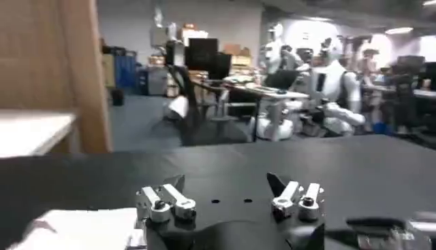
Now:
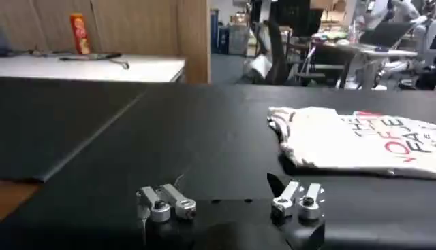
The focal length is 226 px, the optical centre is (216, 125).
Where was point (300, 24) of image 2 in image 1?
[211, 68]
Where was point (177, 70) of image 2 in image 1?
[58, 129]
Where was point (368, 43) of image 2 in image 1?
[271, 87]
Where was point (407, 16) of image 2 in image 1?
[295, 64]
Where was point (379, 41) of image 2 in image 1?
[278, 85]
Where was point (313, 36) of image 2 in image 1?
[225, 79]
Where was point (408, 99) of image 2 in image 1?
[310, 152]
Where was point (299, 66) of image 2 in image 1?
[215, 107]
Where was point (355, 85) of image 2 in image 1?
[266, 122]
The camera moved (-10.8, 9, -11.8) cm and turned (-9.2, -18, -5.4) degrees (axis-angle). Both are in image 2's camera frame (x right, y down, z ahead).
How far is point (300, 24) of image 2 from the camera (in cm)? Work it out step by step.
In image 1: (211, 68)
Lens distortion: small
With the camera's turn undone = (211, 68) rotated by (9.2, 18, 5.4) degrees = (294, 27)
Disparity in x = 294 - 300 = -6 px, too small to triangulate
Depth ≈ 232.3 cm
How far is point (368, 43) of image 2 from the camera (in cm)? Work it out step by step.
In image 1: (271, 87)
Lens distortion: small
With the camera's turn undone = (271, 87) rotated by (9.2, 18, 5.4) degrees = (366, 50)
Disparity in y = 50 - 43 = 7 px, too small to triangulate
Depth ≈ 191.2 cm
